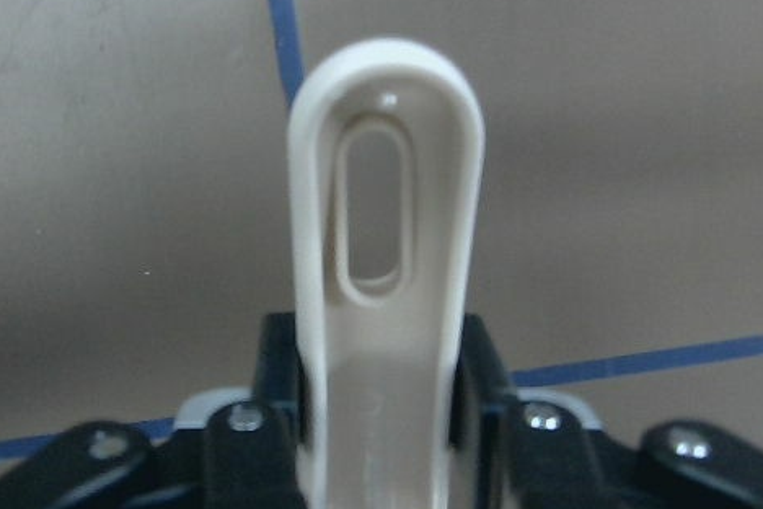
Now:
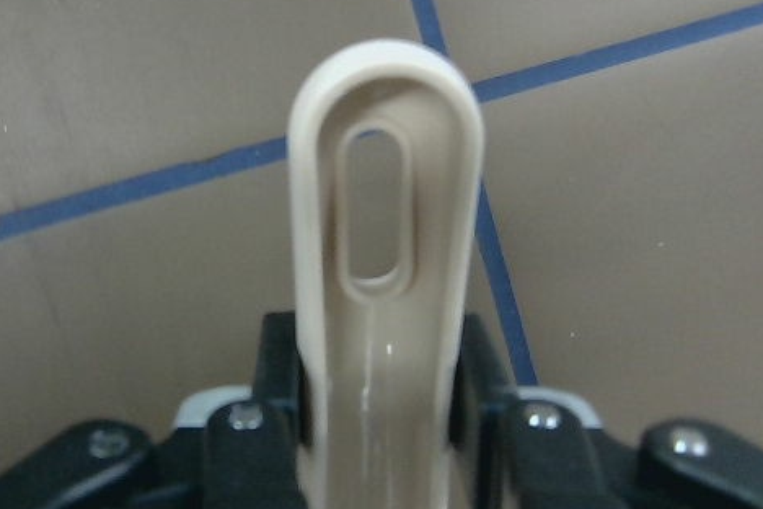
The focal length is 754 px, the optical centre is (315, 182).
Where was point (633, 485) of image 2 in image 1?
on the gripper
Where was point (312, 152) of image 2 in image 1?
moved
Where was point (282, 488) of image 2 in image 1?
on the gripper
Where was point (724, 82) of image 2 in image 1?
out of view
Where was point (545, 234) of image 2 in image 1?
out of view
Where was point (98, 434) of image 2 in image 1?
on the gripper
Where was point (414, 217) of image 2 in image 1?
moved
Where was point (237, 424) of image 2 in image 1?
on the gripper
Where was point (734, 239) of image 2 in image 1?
out of view
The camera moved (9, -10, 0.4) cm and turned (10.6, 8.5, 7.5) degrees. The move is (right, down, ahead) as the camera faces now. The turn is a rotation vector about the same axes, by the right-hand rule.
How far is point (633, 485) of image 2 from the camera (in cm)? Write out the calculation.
Match in image 1: it moves with the camera, so can't triangulate
Depth ≈ 10.6 cm
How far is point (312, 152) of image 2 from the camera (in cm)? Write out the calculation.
Match in image 1: it moved, so can't triangulate
Depth ≈ 12.8 cm
